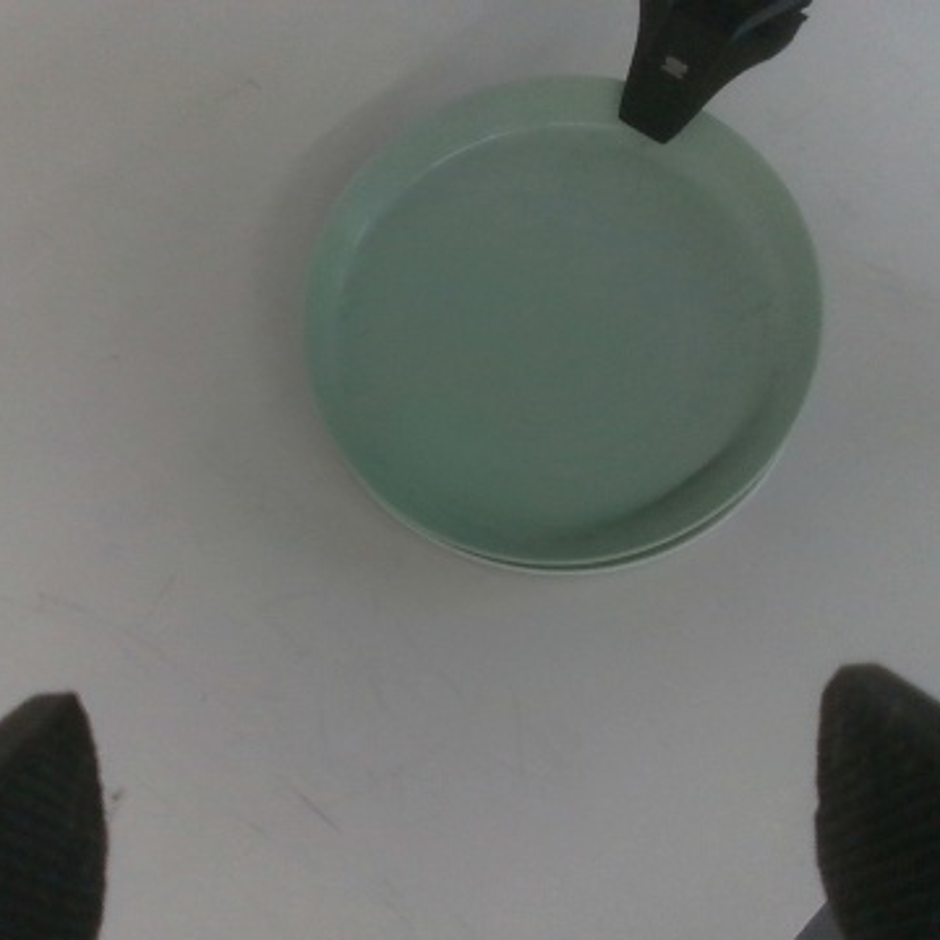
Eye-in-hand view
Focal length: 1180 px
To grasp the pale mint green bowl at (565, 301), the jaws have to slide right.
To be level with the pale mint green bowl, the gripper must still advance 370mm.
